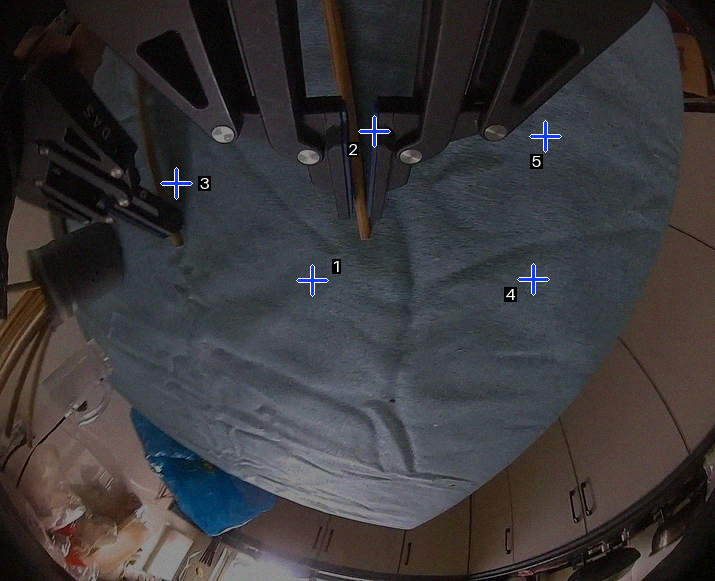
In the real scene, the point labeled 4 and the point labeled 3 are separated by 228 millimetres, point to point.
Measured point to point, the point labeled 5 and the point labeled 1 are 145 millimetres apart.
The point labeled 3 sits 149 millimetres from the camera.
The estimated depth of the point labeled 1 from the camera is 153 millimetres.
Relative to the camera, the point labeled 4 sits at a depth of 123 millimetres.
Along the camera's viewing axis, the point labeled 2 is 74 millimetres out.
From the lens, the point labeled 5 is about 93 millimetres away.
